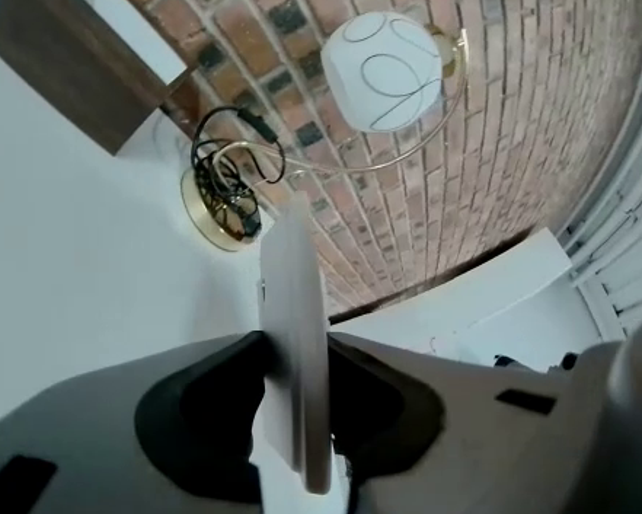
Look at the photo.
The spot at <137, 141> appears at a camera distance of 7.0 inches.
The spot at <137, 141> lies at a distance from the spot at <325, 40> of about 11.2 inches.
From the spot at <162, 107> to the spot at <117, 66> it is 7.0 inches.
The spot at <108, 66> sits 3.1 inches from the camera.
Depth comparison of the spot at <117, 66> and the spot at <162, 107>: the farther is the spot at <162, 107>.
Of the spot at <427, 200> and the spot at <178, 176>, the one sitting further away is the spot at <427, 200>.
In the real scene, the spot at <108, 66> and the spot at <427, 200> are separated by 27.4 inches, point to point.
The z-distance from the camera to the spot at <325, 40> is 8.5 inches.
